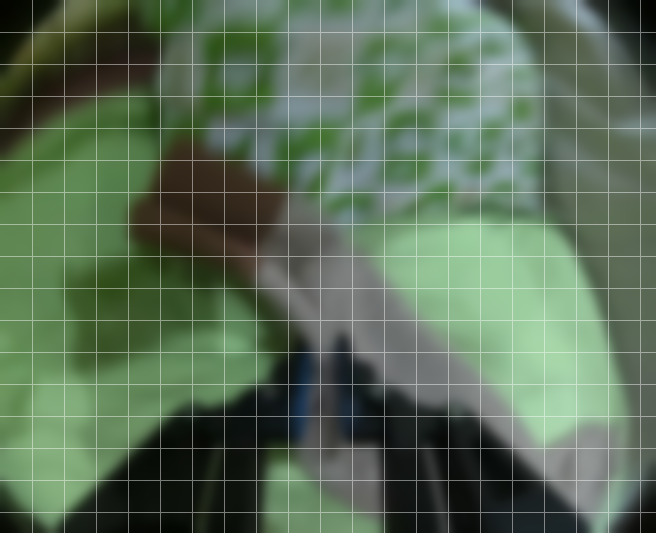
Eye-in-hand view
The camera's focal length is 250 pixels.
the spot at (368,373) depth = 8.9 centimeters
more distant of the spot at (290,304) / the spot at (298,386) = the spot at (290,304)
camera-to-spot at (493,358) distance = 14.7 centimeters
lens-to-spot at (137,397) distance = 10.2 centimeters
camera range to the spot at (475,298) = 16.1 centimeters
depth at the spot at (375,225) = 17.3 centimeters
